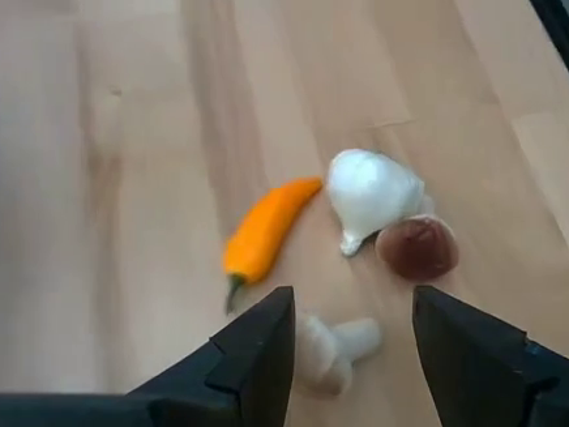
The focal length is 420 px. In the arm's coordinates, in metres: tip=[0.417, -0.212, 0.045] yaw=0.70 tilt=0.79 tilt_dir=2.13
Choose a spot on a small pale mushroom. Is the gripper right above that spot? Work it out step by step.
Small pale mushroom: pixel (336, 350)
Spot straight below the gripper: (339, 332)
Gap right in the image ≈ -0.002 m
Gap up in the image ≈ -0.007 m
Image right, in the arm's axes = (cos(yaw), sin(yaw)) = (cos(0.70), sin(0.70)) = (0.765, 0.644)
Image up, in the arm's axes = (-sin(yaw), cos(yaw)) = (-0.644, 0.765)
Move = gap right × image right + gap up × image up = -0.002 × (0.765, 0.644) + (-0.007) × (-0.644, 0.765) = (0.003, -0.007) m
New position = tip + move = (0.417, -0.212) + (0.003, -0.007) = (0.420, -0.219) m
Length of the move = √(0.003² + (-0.007)²) = 0.008 m
Lined up (within 0.02 m)? 0.008 < 0.02, so yes
